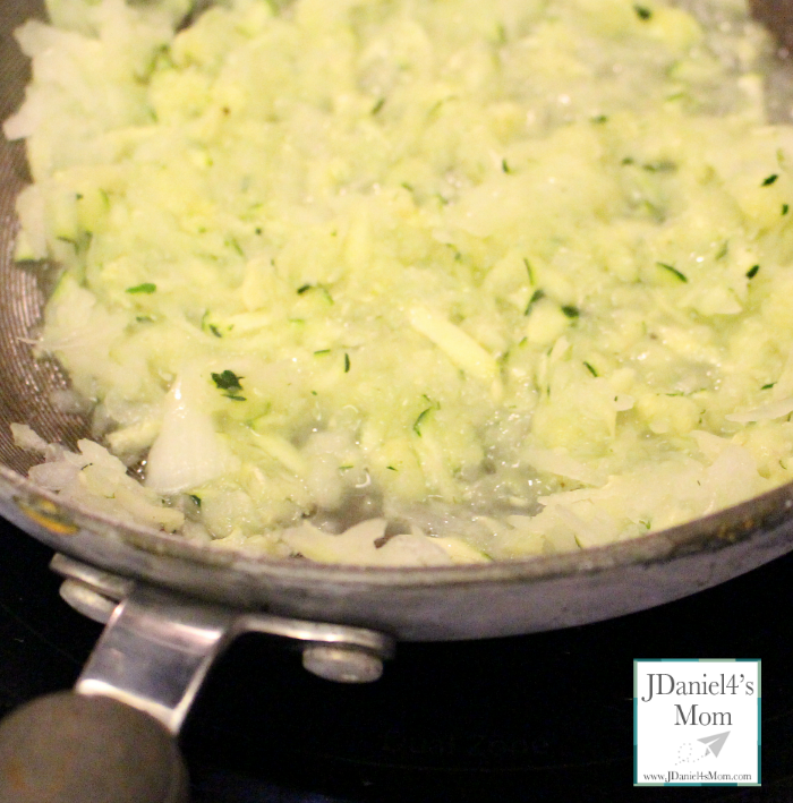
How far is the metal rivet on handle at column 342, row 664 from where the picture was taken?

21.1 centimetres

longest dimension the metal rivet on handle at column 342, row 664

1.4 centimetres

